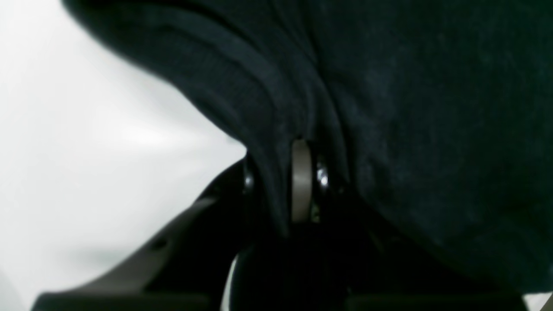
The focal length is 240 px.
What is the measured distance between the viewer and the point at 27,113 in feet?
0.446

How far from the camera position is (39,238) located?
0.165m

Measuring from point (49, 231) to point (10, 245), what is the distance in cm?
4.6

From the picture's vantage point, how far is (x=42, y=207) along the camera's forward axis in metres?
0.156

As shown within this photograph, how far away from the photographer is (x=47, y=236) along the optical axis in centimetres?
16.3

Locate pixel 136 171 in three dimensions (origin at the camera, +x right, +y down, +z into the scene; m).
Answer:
(-0.085, 0.008, 0.138)

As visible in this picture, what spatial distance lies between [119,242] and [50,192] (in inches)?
2.14

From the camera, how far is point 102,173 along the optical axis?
0.464 ft

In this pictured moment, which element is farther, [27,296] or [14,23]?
[27,296]

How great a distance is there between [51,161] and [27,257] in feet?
0.304

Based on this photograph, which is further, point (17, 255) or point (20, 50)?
point (17, 255)

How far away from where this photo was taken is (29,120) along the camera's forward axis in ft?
0.450

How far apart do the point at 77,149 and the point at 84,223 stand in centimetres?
5.2

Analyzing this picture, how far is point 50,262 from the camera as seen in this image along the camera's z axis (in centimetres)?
17.1

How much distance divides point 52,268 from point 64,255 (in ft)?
0.070

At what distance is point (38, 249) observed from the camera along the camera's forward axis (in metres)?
0.169

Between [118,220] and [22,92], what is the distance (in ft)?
0.300

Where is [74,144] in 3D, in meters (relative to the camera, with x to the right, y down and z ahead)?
(-0.123, -0.008, 0.137)

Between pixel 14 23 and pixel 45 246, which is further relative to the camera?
pixel 45 246

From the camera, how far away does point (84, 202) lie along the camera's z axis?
0.149 metres

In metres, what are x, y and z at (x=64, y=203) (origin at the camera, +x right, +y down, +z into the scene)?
(-0.142, 0.030, 0.152)
